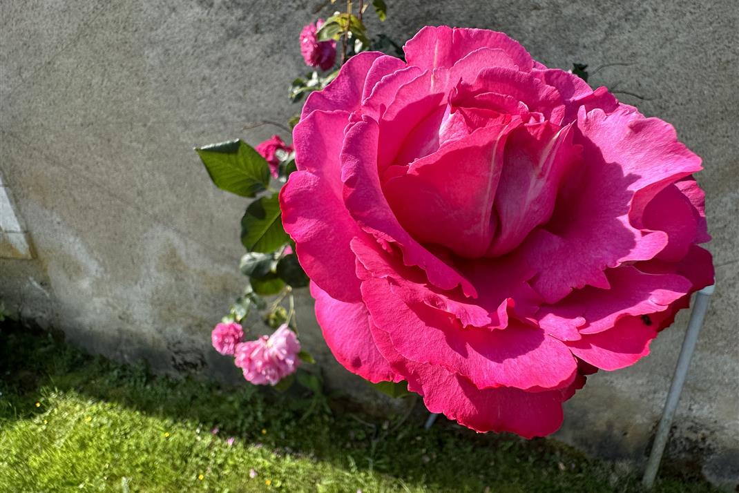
[INFO] width across the green leaf located at (235, 167): 3.9 cm
[INFO] width across the small pink flower located at (269, 357): 5.7 cm
